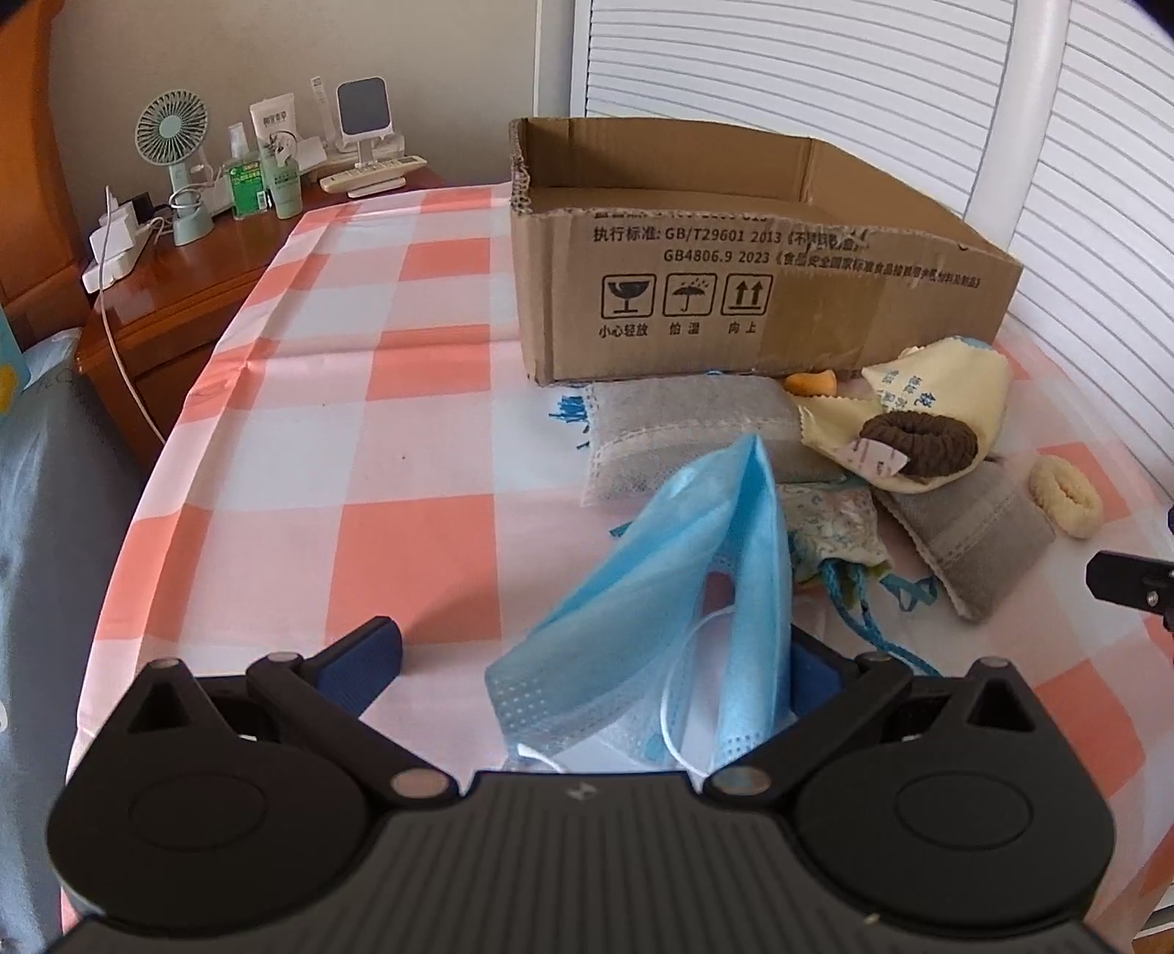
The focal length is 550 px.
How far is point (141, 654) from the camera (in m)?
0.130
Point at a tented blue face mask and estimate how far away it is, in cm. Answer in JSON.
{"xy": [605, 664], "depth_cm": 12.0}
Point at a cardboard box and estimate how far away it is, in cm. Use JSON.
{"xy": [670, 246], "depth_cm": 18.0}
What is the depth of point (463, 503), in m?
0.186
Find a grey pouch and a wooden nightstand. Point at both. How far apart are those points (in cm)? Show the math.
Grey pouch: pixel (650, 425), depth ≈ 19.1 cm
Wooden nightstand: pixel (169, 312), depth ≈ 39.9 cm
Gap in the image plane ≈ 45.2 cm
Depth gap = 39.9 - 19.1 = 20.8 cm
Straight-line distance = √(gap in the image plane² + depth gap²) = √(45.2² + 20.8²) = 49.8 cm
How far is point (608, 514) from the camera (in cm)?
18.5
